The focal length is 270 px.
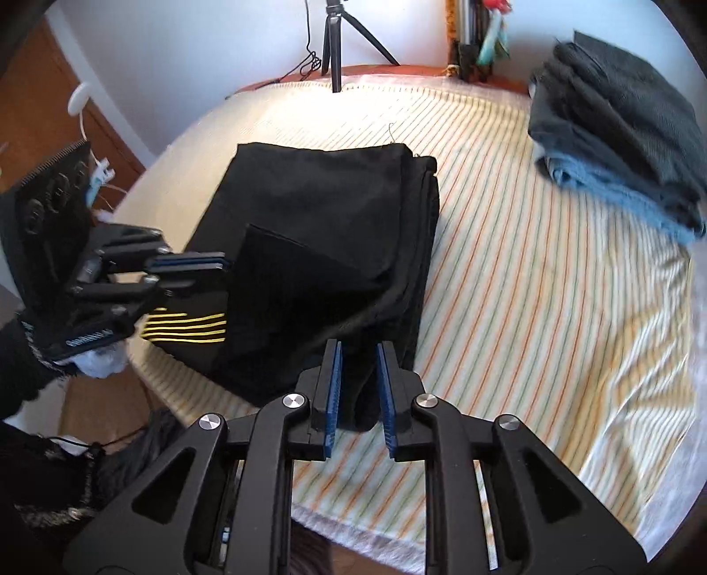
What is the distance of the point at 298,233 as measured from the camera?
20.4 cm

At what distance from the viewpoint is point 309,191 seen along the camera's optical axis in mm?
217

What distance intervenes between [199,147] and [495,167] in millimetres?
502

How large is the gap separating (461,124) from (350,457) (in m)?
0.34

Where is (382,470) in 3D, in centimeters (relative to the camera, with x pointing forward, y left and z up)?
(13.5, -1.7, -11.1)

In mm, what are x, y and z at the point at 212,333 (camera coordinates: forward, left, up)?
(181, 106, -36)

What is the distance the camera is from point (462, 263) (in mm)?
186

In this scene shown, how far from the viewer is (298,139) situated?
1.034ft

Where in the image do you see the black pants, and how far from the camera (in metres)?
(318,230), 0.198 metres

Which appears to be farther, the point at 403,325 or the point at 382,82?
the point at 382,82

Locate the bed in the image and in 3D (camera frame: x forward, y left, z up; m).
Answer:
(553,288), at (0.158, -0.143, -0.002)

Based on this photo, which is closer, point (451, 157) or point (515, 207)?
point (515, 207)

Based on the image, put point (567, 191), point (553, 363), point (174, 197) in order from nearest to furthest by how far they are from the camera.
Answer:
point (553, 363) < point (567, 191) < point (174, 197)

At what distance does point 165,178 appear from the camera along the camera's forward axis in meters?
0.40

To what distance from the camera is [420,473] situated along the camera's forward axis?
12.8 centimetres

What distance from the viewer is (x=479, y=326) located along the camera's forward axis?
16.2 centimetres

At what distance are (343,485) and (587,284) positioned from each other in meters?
0.22

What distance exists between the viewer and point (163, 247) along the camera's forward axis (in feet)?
0.48

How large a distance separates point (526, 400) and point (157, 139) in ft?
5.50
